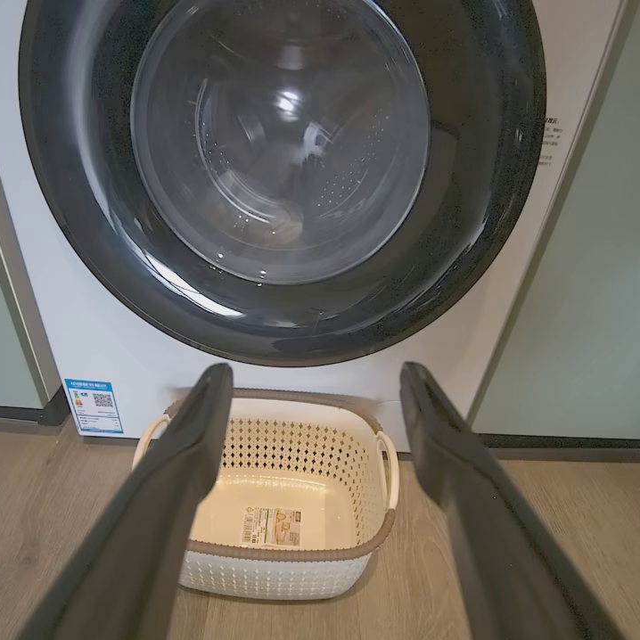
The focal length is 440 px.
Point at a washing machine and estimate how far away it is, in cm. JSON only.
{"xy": [277, 159], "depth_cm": 46.0}
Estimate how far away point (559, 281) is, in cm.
52.0
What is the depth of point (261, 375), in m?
0.61
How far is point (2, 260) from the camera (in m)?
0.51
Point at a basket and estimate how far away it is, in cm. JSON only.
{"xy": [293, 522], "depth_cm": 61.1}
